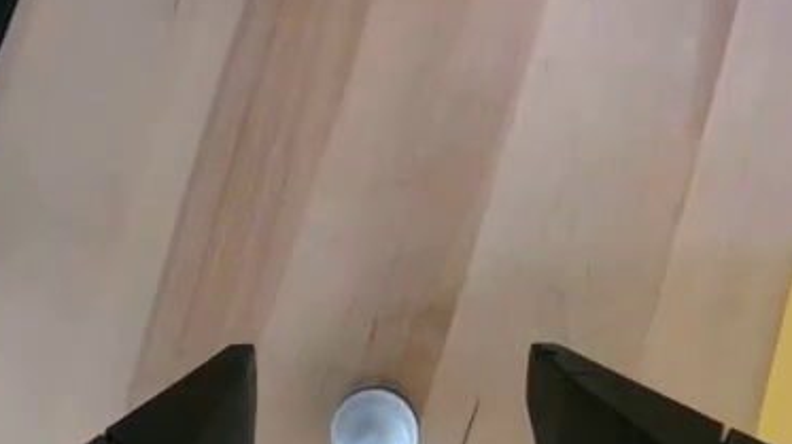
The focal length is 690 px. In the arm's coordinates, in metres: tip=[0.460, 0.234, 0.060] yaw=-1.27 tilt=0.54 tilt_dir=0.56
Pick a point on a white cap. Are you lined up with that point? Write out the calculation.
White cap: pixel (374, 425)
Where the gripper would land: (422, 382)
Offset right in the picture ≈ -0.008 m
Offset up in the picture ≈ -0.008 m
Picture right, in the arm's axes = (cos(yaw), sin(yaw)) = (cos(-1.27), sin(-1.27)) = (0.296, -0.955)
Picture up, in the arm's axes = (-sin(yaw), cos(yaw)) = (0.955, 0.296)
Move = offset right * picture right + offset up * picture up = -0.008 * (0.296, -0.955) + (-0.008) * (0.955, 0.296) = (-0.010, 0.005) m
New position = tip + move = (0.460, 0.234) + (-0.010, 0.005) = (0.450, 0.239) m
Distance to move = sqrt((-0.010)^2 + 0.005^2) = 0.011 m
Lined up (within 0.02 m)? 0.011 < 0.02, so yes
